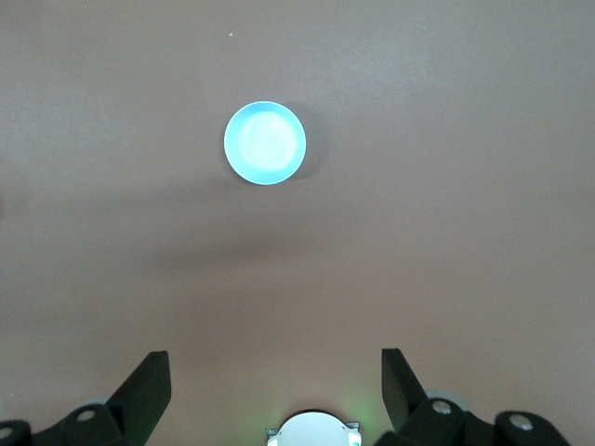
Out of point (557, 424) and point (418, 153), which is closer in? -> point (418, 153)
What's the depth to point (531, 187), in m? -> 0.570
What is the distance between the camera and point (58, 277), in m? -> 0.639
Depth estimate for point (152, 159), please. Measure in m. -> 0.577
